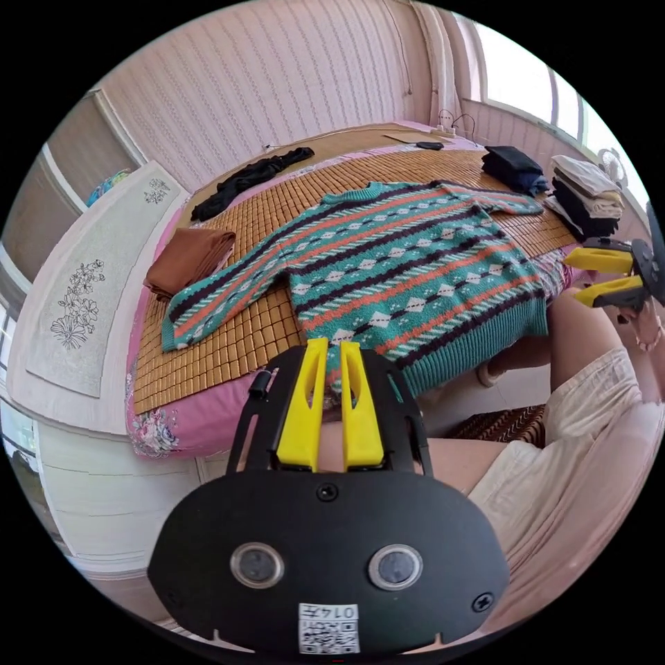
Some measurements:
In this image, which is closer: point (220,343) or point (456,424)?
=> Point (220,343)
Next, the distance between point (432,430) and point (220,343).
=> Approximately 83.5 cm
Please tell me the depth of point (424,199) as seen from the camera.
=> Approximately 46.8 cm
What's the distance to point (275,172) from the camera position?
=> Approximately 78.8 cm
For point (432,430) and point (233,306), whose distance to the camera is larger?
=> Point (432,430)
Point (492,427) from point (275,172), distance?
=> Approximately 138.5 cm
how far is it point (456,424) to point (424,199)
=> Approximately 86.0 cm
